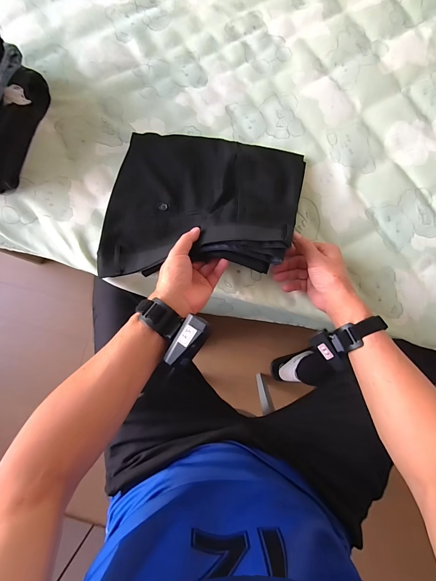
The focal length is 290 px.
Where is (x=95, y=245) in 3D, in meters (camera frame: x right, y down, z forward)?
(-0.226, -0.083, 0.528)

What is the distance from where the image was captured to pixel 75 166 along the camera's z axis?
548mm

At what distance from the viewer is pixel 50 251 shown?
54.6 centimetres

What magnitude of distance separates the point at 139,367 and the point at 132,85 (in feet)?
1.831

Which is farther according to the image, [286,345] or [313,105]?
[286,345]

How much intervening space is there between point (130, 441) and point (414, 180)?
693 millimetres

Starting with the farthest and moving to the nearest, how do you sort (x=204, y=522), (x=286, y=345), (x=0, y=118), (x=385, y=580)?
(x=286, y=345), (x=0, y=118), (x=385, y=580), (x=204, y=522)

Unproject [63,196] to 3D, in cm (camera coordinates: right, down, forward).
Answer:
(-29.1, -17.6, 54.0)

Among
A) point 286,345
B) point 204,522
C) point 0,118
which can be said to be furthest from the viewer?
point 286,345

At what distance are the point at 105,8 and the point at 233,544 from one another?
36.47 inches

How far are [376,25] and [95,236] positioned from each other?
2.334ft

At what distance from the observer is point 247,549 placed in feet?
0.854

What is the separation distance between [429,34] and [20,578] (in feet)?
3.303

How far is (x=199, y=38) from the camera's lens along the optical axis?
0.593 m

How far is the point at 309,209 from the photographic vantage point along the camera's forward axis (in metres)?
0.534

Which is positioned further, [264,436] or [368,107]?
[368,107]

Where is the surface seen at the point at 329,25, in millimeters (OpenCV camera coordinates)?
(228, -545, 591)

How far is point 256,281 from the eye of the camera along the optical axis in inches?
20.14

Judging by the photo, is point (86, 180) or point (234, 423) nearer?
point (234, 423)

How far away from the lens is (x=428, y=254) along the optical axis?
1.704 feet

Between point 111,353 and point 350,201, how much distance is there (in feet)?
1.571

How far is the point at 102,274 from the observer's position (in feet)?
1.668

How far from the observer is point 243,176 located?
1.615 ft
